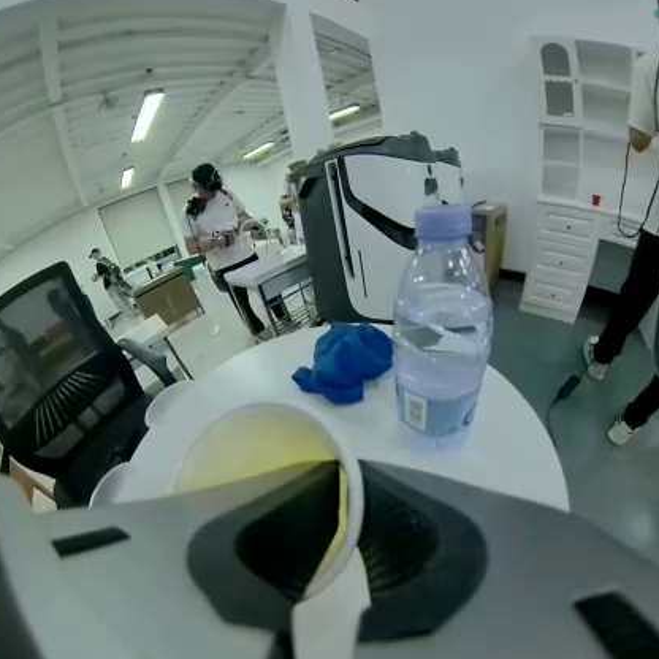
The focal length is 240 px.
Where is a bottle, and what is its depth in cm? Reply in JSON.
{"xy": [441, 308], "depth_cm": 12.2}
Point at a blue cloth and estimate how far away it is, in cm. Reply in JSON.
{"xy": [350, 355], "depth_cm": 26.9}
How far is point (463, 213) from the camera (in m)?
0.102
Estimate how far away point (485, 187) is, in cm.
150.2
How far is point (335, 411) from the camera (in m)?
0.259
